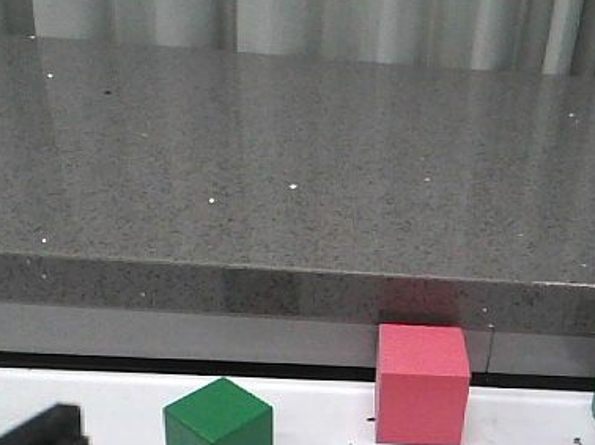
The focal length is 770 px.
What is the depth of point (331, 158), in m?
0.73
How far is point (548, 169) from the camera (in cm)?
74.7
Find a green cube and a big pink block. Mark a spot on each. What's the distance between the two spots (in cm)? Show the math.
Green cube: pixel (218, 430), depth ≈ 45.3 cm
Big pink block: pixel (424, 371), depth ≈ 49.9 cm
Gap across the image ≈ 12.7 cm
Depth gap = 49.9 - 45.3 = 4.6 cm
Straight-line distance = √(gap across the image² + depth gap²) = √(12.7² + 4.6²) = 13.5 cm
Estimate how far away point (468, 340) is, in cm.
57.5
